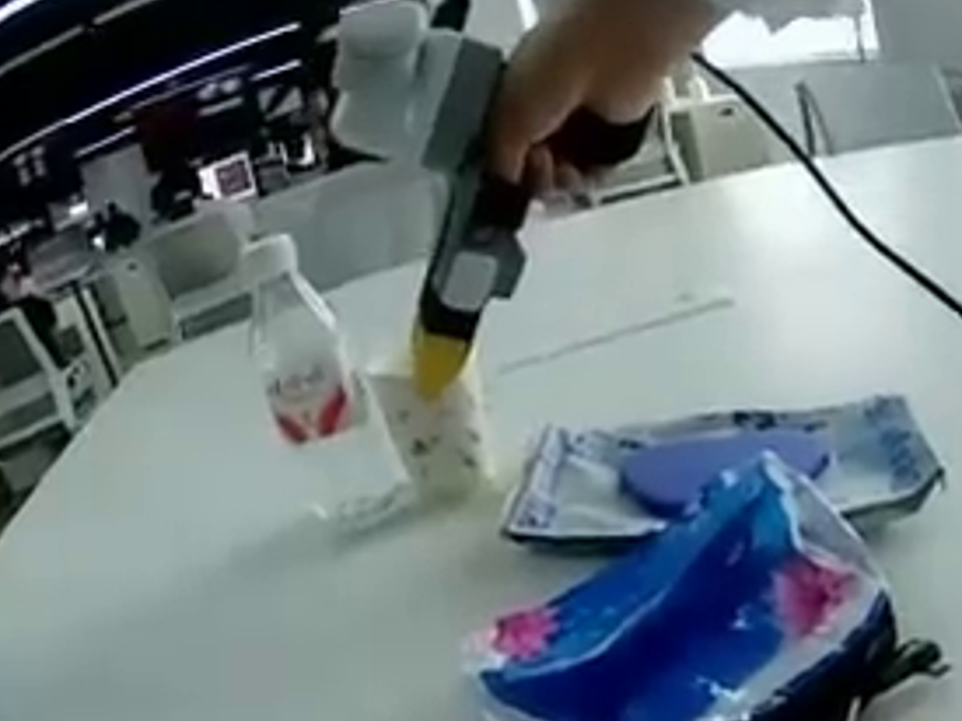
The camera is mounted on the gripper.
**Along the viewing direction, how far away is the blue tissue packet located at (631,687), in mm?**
Its depth is about 241 millimetres.

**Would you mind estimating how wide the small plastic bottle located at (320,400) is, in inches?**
2 inches wide.

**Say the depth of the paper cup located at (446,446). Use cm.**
The depth is 42 centimetres.

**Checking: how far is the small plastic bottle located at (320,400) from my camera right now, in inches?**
Maybe 15 inches.

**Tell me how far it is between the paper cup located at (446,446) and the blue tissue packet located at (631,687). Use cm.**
It comes to 21 centimetres.

